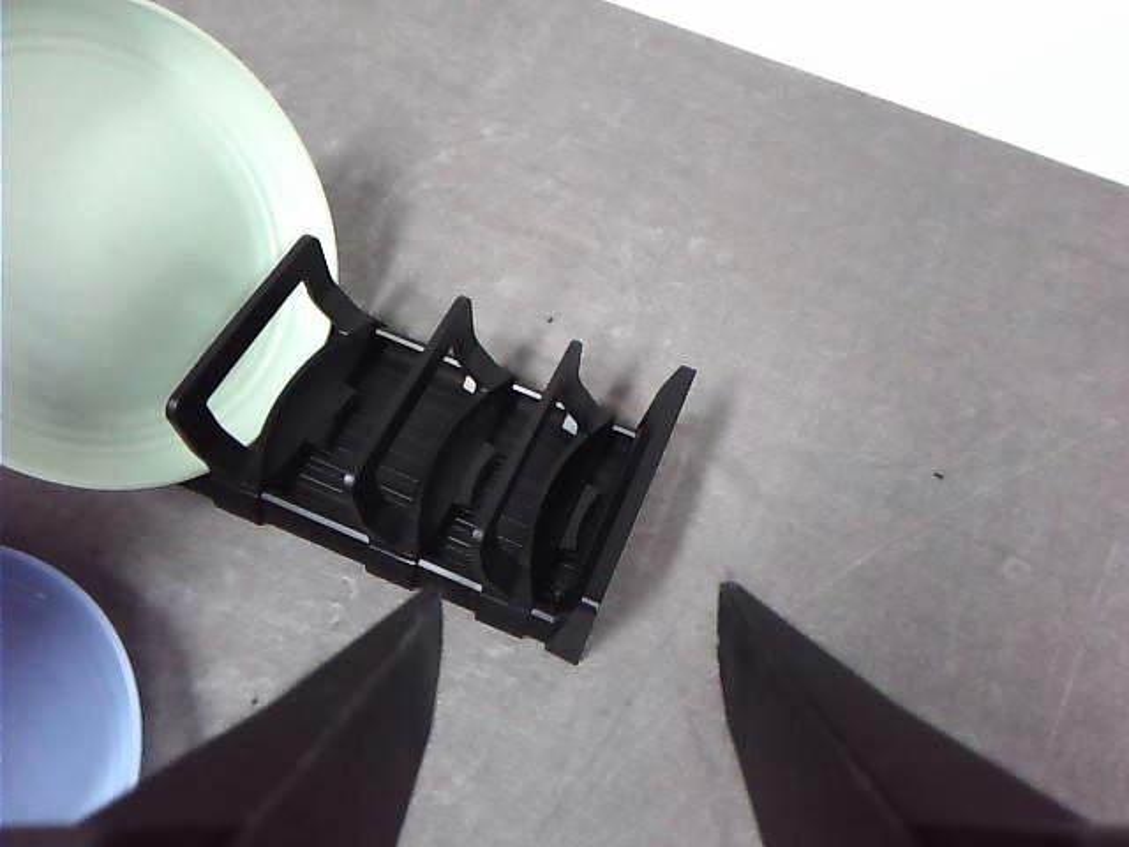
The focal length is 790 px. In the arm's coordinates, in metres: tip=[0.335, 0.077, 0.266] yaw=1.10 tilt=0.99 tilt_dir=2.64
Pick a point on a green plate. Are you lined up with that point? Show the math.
Green plate: pixel (126, 232)
Going straight down, the gripper lands at: (544, 840)
Offset right in the image ≈ -0.191 m
Offset up in the image ≈ 0.219 m
Image right, in the arm's axes = (cos(yaw), sin(yaw)) = (cos(1.10), sin(1.10)) = (0.454, 0.891)
Image up, in the arm's axes = (-sin(yaw), cos(yaw)) = (-0.891, 0.454)
Move = offset right × image right + offset up × image up = -0.191 × (0.454, 0.891) + 0.219 × (-0.891, 0.454) = (-0.282, -0.071) m
Target = tip + move = (0.335, 0.077) + (-0.282, -0.071) = (0.053, 0.006) m
Length of the move = √((-0.282)² + (-0.071)²) = 0.291 m
Lined up (within 0.02 m)? 0.291 ≥ 0.02, so no
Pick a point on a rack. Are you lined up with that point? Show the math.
Rack: pixel (440, 468)
Going straight down, the gripper lands at: (544, 840)
Offset right in the image ≈ -0.054 m
Offset up in the image ≈ 0.146 m
Image right, in the arm's axes = (cos(yaw), sin(yaw)) = (cos(1.10), sin(1.10)) = (0.454, 0.891)
Image up, in the arm's axes = (-sin(yaw), cos(yaw)) = (-0.891, 0.454)
Move = offset right × image right + offset up × image up = -0.054 × (0.454, 0.891) + 0.146 × (-0.891, 0.454) = (-0.155, 0.018) m
Target = tip + move = (0.335, 0.077) + (-0.155, 0.018) = (0.180, 0.095) m
Length of the move = √((-0.155)² + 0.018²) = 0.156 m
Lined up (within 0.02 m)? 0.156 ≥ 0.02, so no
